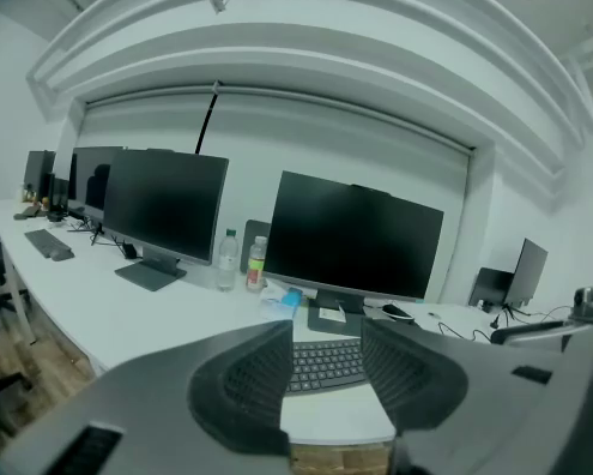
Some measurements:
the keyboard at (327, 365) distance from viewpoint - 34 centimeters.
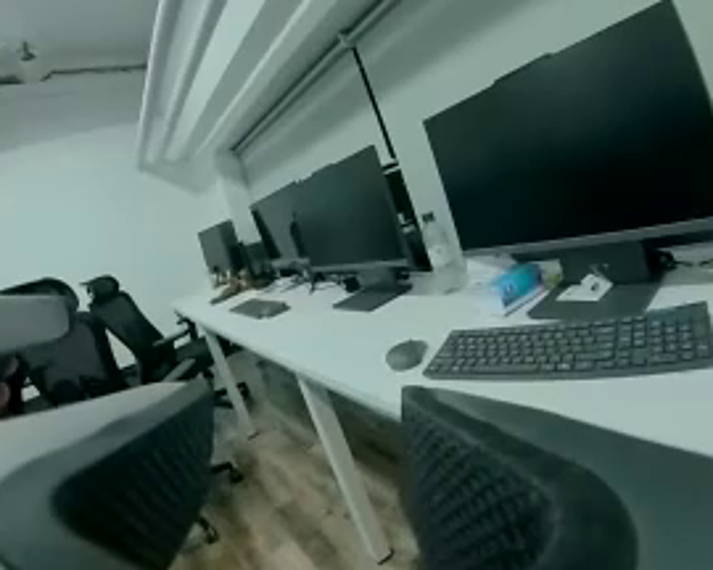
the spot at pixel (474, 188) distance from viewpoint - 79 centimeters.
